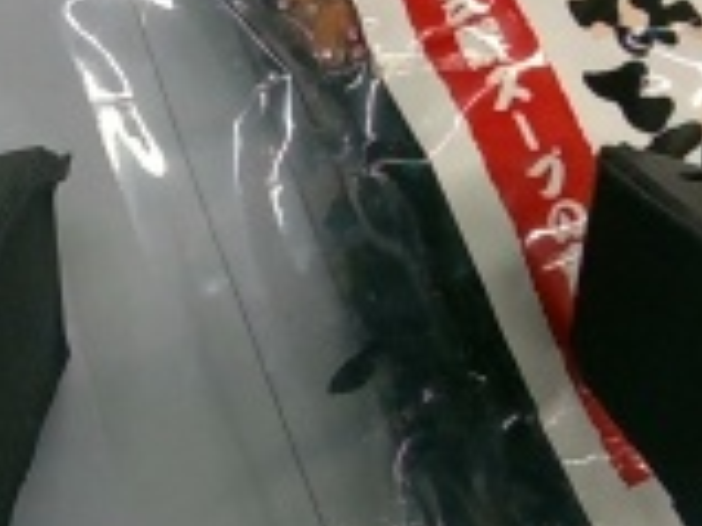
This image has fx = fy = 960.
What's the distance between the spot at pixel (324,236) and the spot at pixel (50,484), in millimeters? 38
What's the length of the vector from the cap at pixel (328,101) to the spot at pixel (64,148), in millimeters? Cap not found
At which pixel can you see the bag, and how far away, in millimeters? (651,19), 120mm
